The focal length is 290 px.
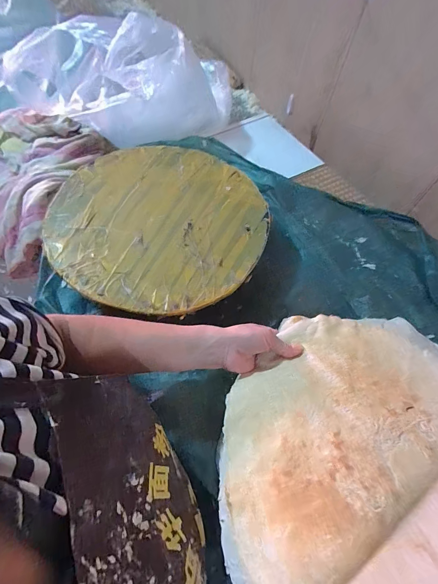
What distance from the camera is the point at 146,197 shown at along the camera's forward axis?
578 mm

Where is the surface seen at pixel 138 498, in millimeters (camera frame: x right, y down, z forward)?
(-69, 178, 248)

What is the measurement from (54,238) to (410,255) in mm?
740

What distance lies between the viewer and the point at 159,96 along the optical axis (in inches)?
28.52

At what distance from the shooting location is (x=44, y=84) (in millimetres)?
916

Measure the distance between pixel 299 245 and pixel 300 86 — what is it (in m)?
0.57

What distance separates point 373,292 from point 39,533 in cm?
64.6

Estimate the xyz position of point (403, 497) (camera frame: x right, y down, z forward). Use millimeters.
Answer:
(170, 190, 266)

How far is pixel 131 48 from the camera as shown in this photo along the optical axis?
73.3 cm

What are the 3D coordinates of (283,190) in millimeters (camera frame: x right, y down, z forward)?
(166, -261, 743)

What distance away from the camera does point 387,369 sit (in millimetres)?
372

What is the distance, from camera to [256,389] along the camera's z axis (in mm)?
373

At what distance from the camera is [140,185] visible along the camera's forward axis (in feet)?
1.95

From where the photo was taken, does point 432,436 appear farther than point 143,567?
Yes

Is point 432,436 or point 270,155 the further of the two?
point 270,155

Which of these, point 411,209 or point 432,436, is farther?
point 411,209

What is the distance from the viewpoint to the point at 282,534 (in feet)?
0.85

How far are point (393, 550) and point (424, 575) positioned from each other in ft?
0.07

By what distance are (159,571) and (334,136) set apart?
1060 millimetres

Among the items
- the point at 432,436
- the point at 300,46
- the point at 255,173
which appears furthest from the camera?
the point at 300,46

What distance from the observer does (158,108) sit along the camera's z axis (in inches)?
30.55

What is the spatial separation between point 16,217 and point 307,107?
2.959 feet

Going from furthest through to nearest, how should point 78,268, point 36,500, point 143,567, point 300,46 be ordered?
1. point 300,46
2. point 78,268
3. point 143,567
4. point 36,500
